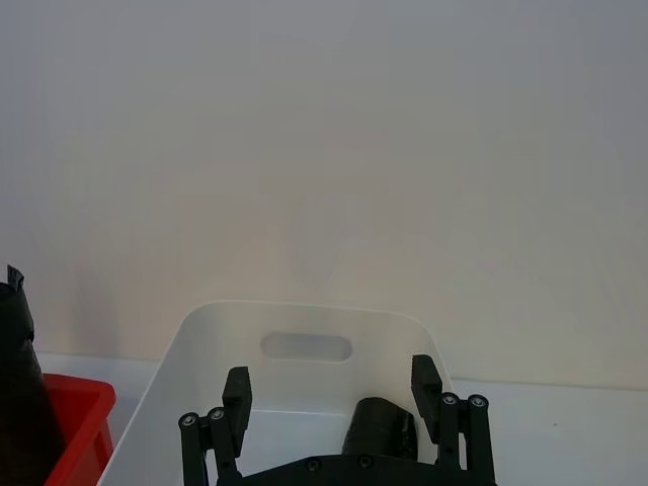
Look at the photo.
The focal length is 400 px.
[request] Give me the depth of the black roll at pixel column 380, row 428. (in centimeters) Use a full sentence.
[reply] The camera sees the black roll at pixel column 380, row 428 at a depth of 32.0 centimeters.
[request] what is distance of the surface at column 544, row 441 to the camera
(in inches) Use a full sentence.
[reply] The distance between the lens and the surface at column 544, row 441 is 14.4 inches.
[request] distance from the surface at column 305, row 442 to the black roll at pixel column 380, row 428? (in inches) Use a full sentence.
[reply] The actual distance between the surface at column 305, row 442 and the black roll at pixel column 380, row 428 is close to 2.8 inches.
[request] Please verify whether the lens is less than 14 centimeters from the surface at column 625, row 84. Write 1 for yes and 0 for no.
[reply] 0
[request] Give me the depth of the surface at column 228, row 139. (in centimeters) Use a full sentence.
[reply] Seen from the camera, the surface at column 228, row 139 lies at a depth of 30.4 centimeters.
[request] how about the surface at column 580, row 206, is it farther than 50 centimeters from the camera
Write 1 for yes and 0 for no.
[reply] 0
